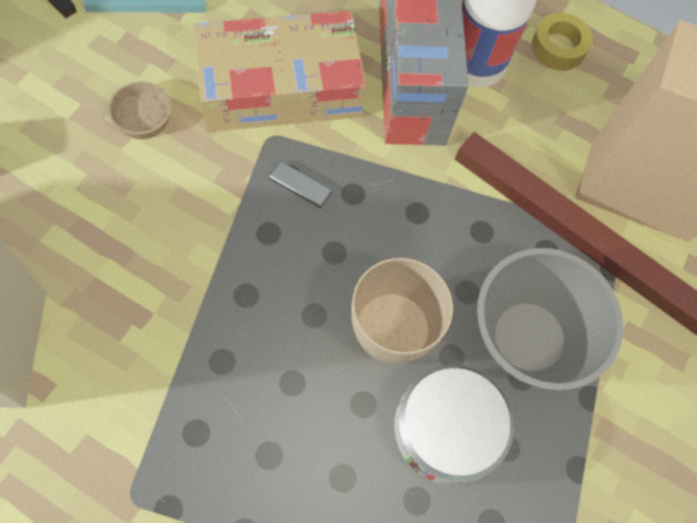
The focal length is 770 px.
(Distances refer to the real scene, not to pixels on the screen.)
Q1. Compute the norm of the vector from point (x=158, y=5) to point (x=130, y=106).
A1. 107 mm

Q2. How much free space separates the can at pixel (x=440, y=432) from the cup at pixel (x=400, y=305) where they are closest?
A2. 12 mm

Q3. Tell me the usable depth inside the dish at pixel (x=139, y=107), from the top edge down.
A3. 12 mm

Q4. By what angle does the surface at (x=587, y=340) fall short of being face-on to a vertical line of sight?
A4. 66 degrees

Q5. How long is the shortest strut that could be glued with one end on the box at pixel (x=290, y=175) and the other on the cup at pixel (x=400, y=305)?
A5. 89 mm

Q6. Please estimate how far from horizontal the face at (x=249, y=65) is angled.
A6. 0 degrees

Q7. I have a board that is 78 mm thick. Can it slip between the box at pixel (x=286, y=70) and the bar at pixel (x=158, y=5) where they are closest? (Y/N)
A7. N

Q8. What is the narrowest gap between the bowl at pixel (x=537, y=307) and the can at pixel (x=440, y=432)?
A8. 12 mm

